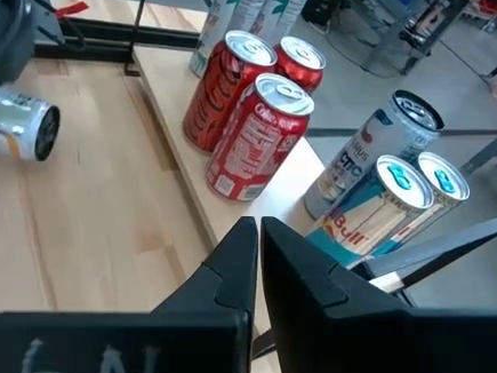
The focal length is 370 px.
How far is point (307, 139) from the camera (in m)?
2.115
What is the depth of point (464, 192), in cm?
31.3
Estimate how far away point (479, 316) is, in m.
0.035
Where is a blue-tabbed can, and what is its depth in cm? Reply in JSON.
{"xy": [390, 197], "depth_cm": 27.3}
